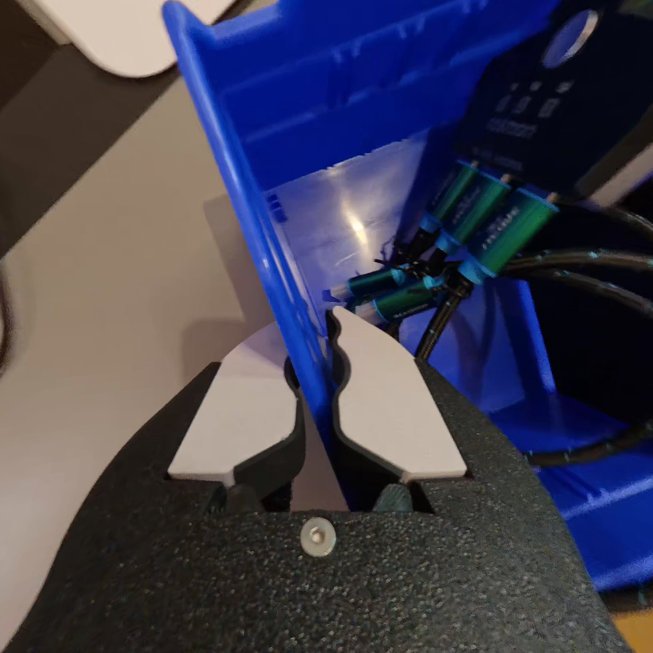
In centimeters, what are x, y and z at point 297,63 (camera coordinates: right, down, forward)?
(-1.0, -8.9, 10.3)

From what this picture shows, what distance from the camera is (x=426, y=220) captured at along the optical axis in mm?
150

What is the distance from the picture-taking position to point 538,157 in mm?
109

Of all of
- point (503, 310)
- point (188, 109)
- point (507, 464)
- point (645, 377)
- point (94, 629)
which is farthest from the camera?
point (503, 310)

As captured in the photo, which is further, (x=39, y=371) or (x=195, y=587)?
(x=39, y=371)

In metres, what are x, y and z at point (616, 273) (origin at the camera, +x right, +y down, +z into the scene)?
(0.130, -0.023, 0.137)

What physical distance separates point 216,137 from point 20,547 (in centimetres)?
27.9

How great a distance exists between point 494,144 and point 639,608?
18.2cm

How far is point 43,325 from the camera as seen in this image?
17.2 centimetres

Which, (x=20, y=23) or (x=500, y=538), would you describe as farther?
(x=20, y=23)

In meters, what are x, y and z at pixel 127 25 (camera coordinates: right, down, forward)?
(-0.103, -0.155, 0.156)

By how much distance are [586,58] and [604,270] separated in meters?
0.09

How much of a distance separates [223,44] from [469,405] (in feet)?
0.40

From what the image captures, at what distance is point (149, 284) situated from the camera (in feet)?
0.57

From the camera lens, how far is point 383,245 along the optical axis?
179 mm

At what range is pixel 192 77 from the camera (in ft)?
0.25

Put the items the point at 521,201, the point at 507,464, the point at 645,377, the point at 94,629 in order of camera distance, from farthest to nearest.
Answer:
1. the point at 645,377
2. the point at 521,201
3. the point at 507,464
4. the point at 94,629

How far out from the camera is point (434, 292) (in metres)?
0.14

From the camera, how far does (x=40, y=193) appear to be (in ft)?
0.54

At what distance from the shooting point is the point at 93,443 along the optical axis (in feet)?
0.60

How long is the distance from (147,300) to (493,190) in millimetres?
187

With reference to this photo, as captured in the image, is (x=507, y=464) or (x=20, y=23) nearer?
(x=507, y=464)
